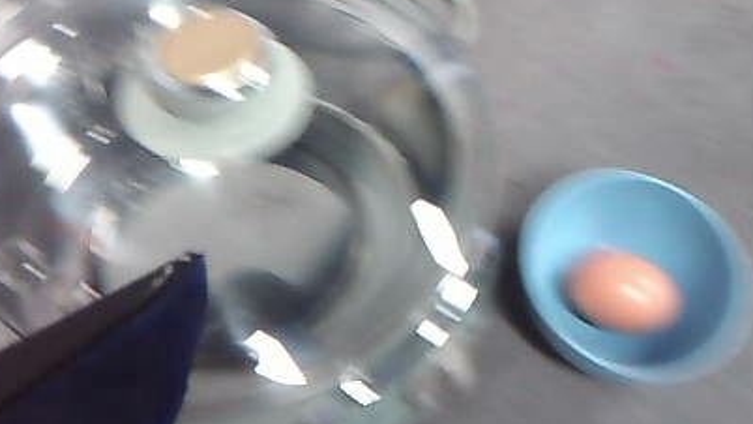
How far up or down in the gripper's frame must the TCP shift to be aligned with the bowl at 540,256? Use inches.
6.9 down
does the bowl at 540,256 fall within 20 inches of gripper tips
yes
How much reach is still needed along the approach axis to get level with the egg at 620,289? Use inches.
11.6
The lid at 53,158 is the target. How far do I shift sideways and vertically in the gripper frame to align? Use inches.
7.4 left / 3.1 down
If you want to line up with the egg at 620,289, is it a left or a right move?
right
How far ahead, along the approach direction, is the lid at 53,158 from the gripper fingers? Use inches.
8.6
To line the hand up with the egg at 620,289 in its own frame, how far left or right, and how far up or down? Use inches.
2.8 right / 7.6 down
